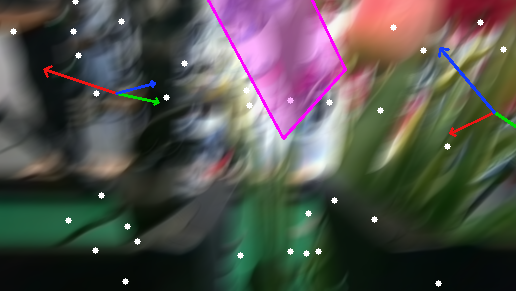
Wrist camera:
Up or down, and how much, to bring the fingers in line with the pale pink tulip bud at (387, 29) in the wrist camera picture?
up 6.1 cm
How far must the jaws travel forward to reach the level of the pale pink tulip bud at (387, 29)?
about 1.0 cm
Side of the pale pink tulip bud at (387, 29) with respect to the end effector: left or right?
right
